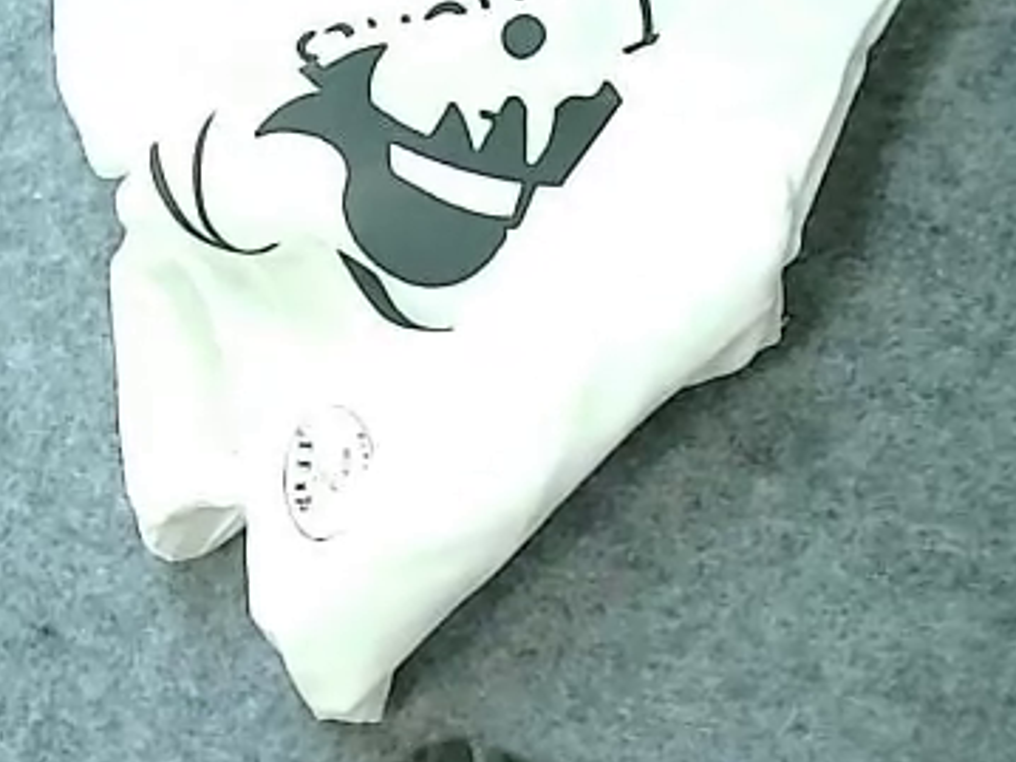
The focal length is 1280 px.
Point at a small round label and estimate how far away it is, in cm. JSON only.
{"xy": [332, 446], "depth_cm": 24.3}
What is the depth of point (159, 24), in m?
0.262
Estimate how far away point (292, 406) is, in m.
0.249
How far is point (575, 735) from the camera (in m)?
0.248
